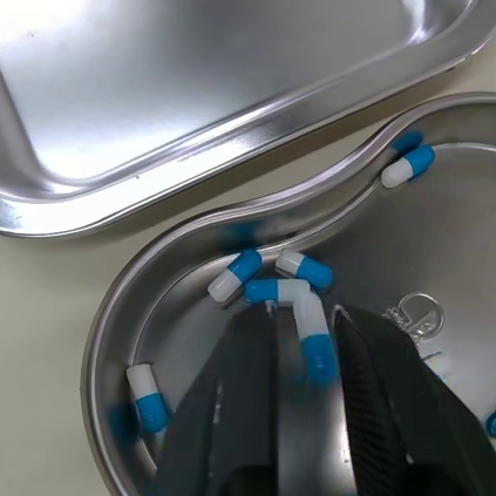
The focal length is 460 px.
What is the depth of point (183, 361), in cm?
14.1
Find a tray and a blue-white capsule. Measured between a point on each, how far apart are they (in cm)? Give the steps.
Tray: pixel (56, 116), depth ≈ 16.8 cm
Blue-white capsule: pixel (148, 399), depth ≈ 13.5 cm
Difference across the image ≈ 10.5 cm
Depth difference = 16.8 - 13.5 = 3.3 cm
Straight-line distance = sqrt(difference across the image^2 + depth difference^2) = sqrt(10.5^2 + 3.3^2) = 11.0 cm
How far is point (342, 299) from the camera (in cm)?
14.7
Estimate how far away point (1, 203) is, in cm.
13.6
